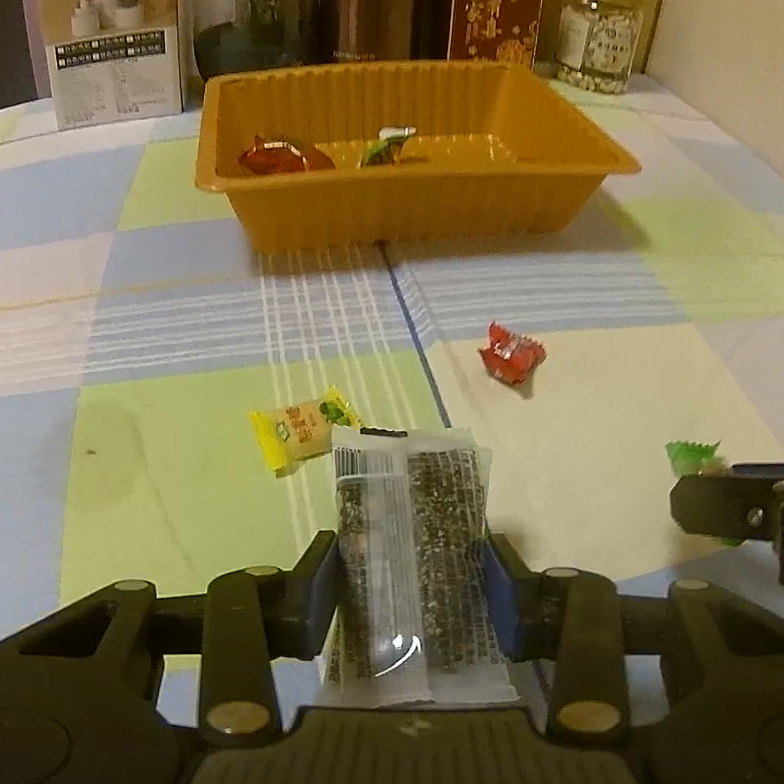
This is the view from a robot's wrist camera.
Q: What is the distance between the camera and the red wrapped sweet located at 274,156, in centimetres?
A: 39.1 centimetres
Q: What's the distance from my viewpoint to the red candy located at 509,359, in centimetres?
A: 29.0 centimetres
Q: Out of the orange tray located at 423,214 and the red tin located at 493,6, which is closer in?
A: The orange tray
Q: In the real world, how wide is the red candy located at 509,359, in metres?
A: 0.028 metres
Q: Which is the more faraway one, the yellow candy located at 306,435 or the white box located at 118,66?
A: The white box
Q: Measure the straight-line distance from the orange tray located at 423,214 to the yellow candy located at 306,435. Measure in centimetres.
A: 17.0 centimetres
